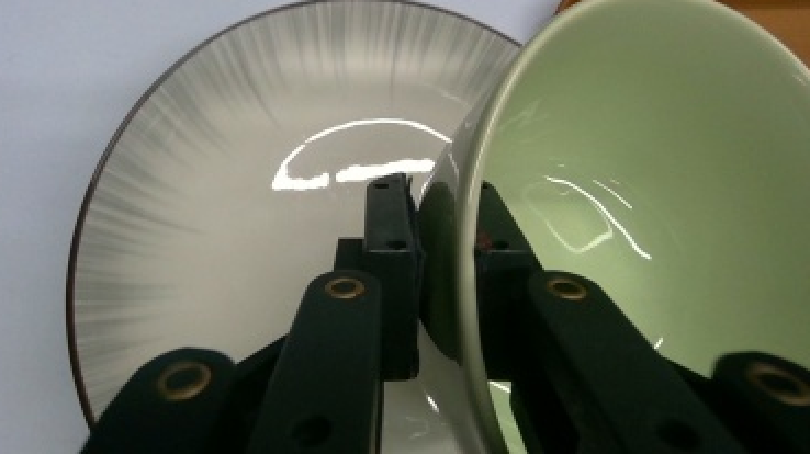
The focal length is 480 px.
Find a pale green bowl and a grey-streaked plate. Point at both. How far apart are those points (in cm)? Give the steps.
Pale green bowl: at (653, 141), depth ≈ 13.7 cm
Grey-streaked plate: at (317, 101), depth ≈ 17.0 cm
Difference in the image plane ≈ 10.3 cm
Depth difference = 17.0 - 13.7 = 3.3 cm
Straight-line distance = √(difference in the image plane² + depth difference²) = √(10.3² + 3.3²) = 10.8 cm
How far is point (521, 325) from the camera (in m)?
0.072
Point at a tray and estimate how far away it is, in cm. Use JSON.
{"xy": [797, 9], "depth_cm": 26.8}
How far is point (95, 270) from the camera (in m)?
0.122
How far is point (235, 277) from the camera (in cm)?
14.9
